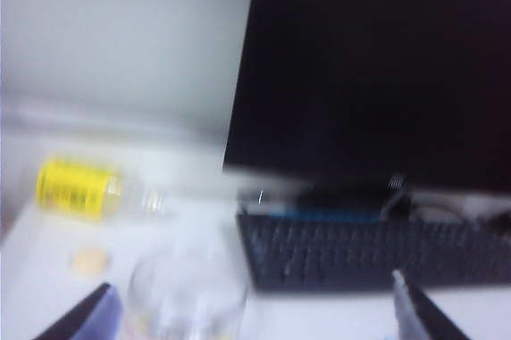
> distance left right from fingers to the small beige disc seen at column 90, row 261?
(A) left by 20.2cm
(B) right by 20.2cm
A
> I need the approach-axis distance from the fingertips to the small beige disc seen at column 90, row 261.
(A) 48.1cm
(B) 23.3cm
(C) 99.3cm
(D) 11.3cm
B
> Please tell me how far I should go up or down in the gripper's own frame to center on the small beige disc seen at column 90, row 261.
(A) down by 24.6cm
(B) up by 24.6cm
A
